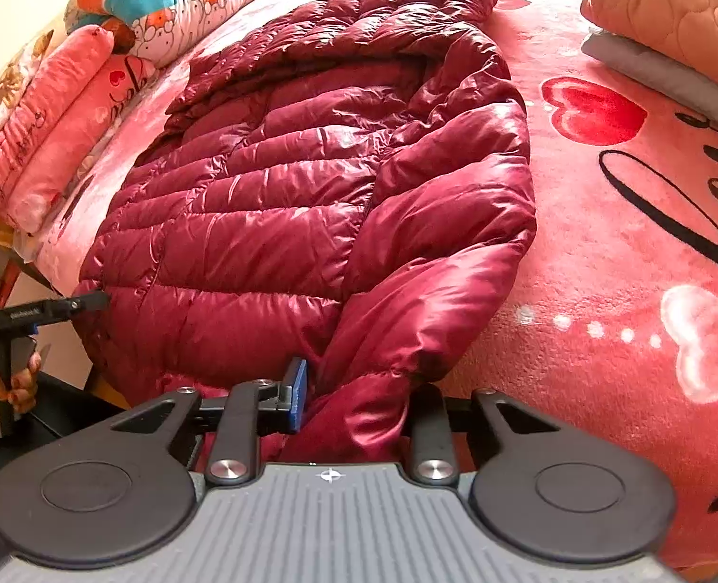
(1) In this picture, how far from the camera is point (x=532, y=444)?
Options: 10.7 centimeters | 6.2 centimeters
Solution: 6.2 centimeters
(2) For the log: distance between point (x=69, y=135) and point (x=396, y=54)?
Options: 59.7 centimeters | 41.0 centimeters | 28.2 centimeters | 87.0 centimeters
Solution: 87.0 centimeters
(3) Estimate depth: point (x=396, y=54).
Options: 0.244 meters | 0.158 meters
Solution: 0.244 meters
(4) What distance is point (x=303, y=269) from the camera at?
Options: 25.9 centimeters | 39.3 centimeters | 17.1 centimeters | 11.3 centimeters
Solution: 17.1 centimeters
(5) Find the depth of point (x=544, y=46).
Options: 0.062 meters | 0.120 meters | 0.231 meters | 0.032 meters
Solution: 0.231 meters
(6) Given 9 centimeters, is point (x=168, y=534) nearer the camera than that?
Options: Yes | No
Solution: Yes
